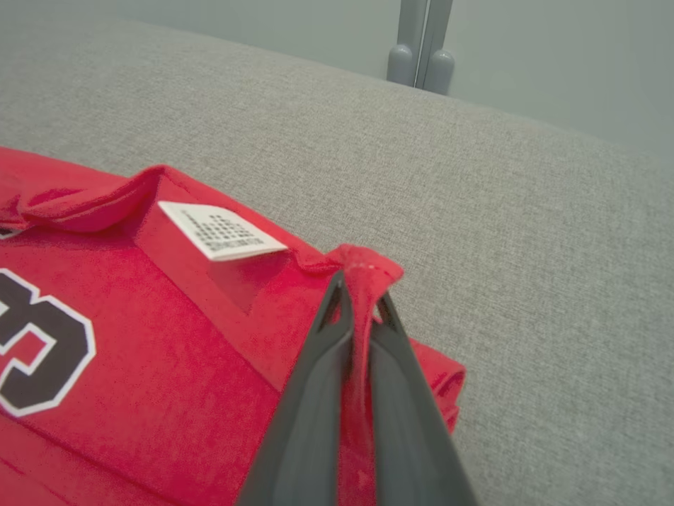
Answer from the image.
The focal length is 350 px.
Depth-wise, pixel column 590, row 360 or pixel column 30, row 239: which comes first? pixel column 590, row 360
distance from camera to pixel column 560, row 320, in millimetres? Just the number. 156
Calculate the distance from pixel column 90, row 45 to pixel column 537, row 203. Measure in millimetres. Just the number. 381
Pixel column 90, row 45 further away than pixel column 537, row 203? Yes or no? Yes
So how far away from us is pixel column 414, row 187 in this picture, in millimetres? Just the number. 201
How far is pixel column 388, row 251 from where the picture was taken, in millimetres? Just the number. 175
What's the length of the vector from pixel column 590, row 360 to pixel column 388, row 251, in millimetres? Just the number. 99
